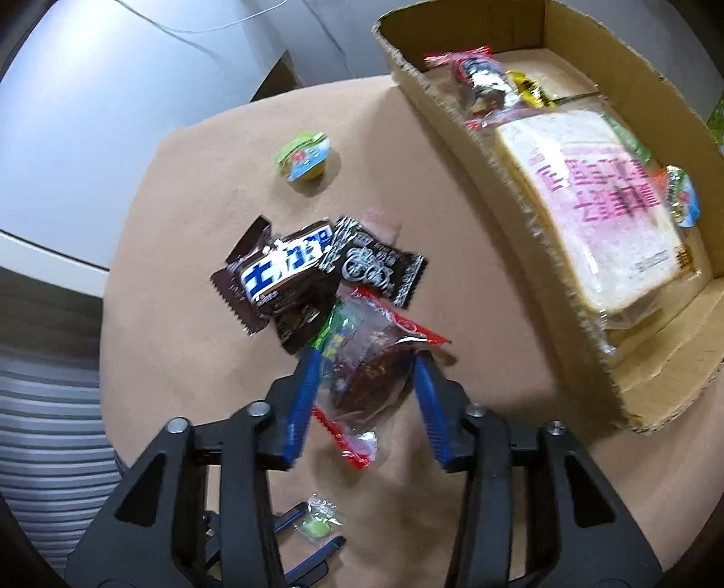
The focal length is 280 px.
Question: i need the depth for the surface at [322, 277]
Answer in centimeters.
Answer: Roughly 13.3 centimeters

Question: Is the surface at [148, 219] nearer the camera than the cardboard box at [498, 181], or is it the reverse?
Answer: The cardboard box at [498, 181]

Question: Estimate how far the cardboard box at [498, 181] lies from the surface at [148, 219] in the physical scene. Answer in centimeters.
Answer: Roughly 34.8 centimeters

